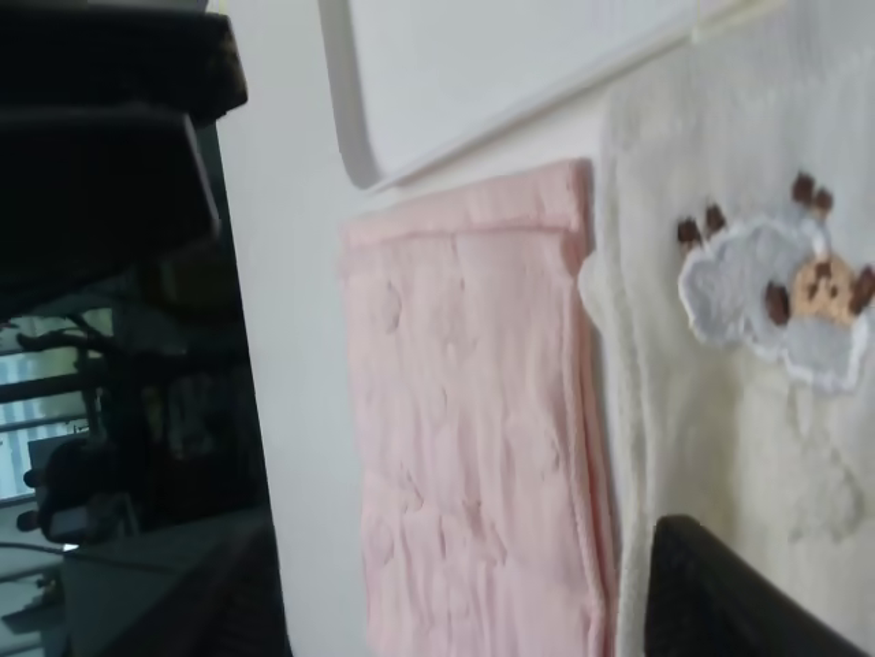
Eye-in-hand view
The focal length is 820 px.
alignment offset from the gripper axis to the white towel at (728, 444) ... 1.8 inches right; 0.0 inches up
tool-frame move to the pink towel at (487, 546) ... 0.6 inches right; 4.9 inches down; 6.6 inches forward
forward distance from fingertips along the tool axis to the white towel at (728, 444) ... 1.1 inches
